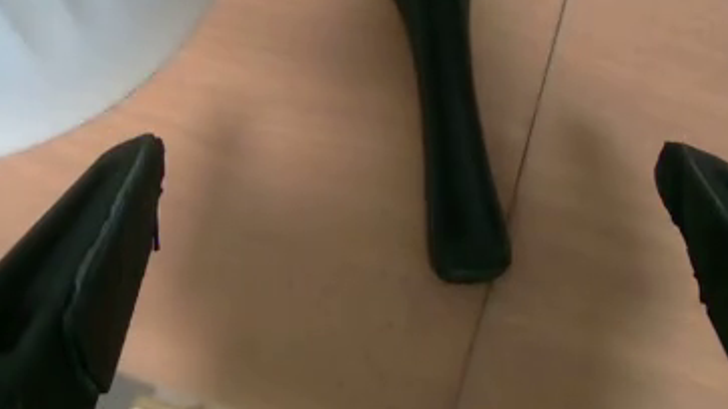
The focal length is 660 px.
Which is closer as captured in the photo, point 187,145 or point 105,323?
point 105,323

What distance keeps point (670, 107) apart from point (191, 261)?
6.53 inches

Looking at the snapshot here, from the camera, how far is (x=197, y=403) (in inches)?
7.57

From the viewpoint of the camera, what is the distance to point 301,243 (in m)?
0.205

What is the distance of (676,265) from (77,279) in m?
0.176

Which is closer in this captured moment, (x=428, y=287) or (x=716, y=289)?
(x=716, y=289)

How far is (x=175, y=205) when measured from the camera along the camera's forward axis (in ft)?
0.684

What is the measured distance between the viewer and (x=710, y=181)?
0.355 ft

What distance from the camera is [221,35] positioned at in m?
0.230

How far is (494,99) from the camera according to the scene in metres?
0.226

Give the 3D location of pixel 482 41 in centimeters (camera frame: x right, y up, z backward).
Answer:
(4.2, 5.8, -23.1)

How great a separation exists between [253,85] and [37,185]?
3.04 inches

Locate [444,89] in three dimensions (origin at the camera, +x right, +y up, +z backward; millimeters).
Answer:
(26, 38, -214)

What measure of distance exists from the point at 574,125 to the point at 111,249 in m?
0.168

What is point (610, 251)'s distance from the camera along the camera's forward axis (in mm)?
205

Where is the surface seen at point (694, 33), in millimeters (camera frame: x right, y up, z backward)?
(117, 61, -228)

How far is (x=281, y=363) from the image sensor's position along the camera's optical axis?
193 millimetres

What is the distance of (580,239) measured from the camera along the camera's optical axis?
0.678 ft

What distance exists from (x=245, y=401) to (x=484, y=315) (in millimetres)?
74

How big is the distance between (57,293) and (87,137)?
5.73 inches
